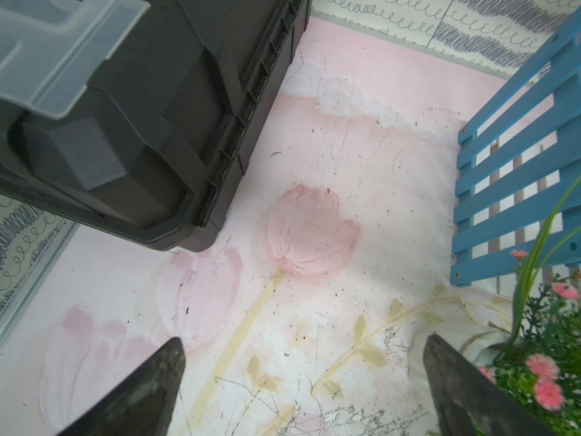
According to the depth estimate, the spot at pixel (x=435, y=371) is 8.8 centimetres from the camera.
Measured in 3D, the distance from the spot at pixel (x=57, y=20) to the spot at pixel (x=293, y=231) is 23.0 centimetres.
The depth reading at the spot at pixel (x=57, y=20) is 13.2 centimetres.
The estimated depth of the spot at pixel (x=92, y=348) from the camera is 25.0 centimetres.
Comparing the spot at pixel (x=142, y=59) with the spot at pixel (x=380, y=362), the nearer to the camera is the spot at pixel (x=142, y=59).
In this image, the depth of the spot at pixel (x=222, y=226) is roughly 28.1 centimetres.
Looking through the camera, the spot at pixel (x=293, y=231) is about 28.9 centimetres away.
